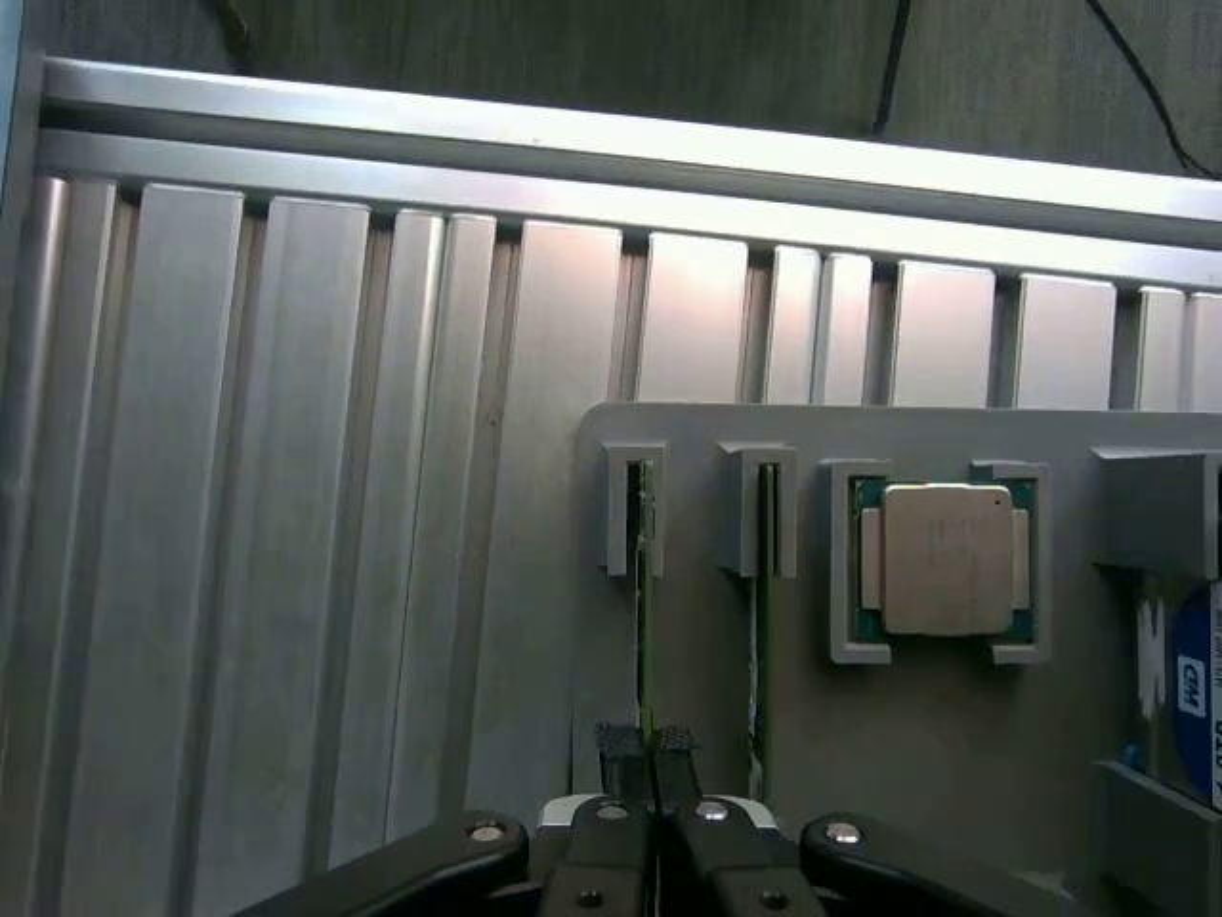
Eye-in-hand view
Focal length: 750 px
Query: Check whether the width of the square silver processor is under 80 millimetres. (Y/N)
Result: Y
